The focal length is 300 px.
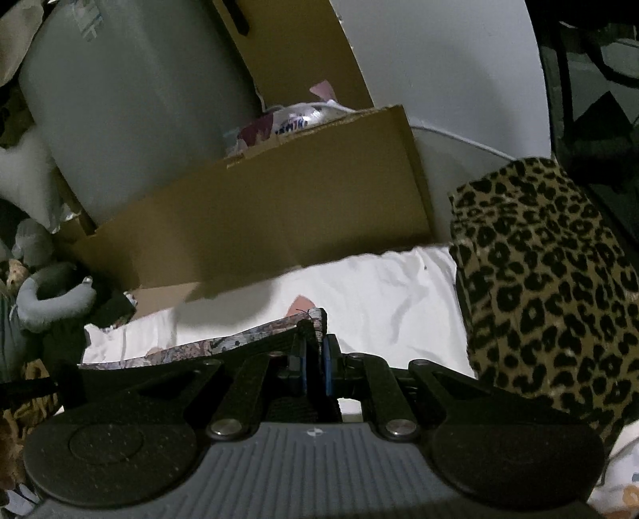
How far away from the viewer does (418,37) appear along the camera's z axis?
0.800 feet

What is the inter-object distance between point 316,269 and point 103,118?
1.787 feet

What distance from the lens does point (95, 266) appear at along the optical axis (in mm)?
685

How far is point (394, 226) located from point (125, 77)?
0.56 meters

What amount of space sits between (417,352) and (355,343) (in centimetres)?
7.4

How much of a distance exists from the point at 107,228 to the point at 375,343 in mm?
669

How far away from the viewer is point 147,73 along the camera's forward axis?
1.275 feet

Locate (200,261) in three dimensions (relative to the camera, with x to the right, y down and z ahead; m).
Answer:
(-0.240, -0.018, 0.578)

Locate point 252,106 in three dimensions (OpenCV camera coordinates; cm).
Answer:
(-15.5, -39.1, 61.7)

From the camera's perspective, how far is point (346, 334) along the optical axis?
0.34 meters

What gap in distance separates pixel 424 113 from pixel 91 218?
2.679 ft

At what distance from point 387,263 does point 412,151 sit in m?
0.15

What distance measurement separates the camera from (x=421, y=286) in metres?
0.34

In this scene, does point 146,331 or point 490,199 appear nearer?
point 490,199

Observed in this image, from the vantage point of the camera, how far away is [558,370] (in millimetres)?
153

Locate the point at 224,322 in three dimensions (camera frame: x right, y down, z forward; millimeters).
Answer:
(-149, 84, 455)

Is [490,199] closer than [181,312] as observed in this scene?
Yes

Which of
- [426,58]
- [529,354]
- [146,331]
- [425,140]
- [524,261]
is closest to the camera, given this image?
[529,354]

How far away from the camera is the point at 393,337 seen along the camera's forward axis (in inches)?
12.26

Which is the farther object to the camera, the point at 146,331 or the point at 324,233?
the point at 146,331

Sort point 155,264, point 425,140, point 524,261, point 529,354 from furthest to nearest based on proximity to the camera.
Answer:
point 155,264 → point 425,140 → point 524,261 → point 529,354

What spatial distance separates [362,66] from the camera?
0.28m

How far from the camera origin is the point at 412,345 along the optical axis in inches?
11.60
